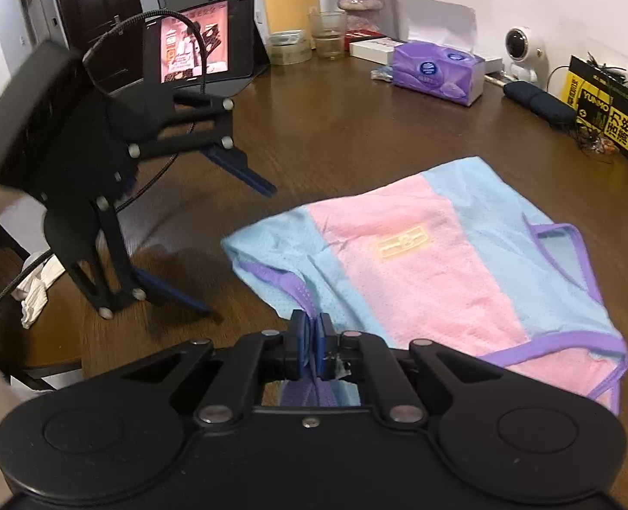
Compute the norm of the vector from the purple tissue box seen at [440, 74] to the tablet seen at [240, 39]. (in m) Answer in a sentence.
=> The tablet seen at [240, 39] lies at a distance from the purple tissue box seen at [440, 74] of about 0.398 meters.
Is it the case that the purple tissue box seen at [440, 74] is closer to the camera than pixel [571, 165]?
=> No.
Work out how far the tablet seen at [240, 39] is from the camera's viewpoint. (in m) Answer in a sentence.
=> Along the camera's viewing axis, the tablet seen at [240, 39] is 0.533 meters out.
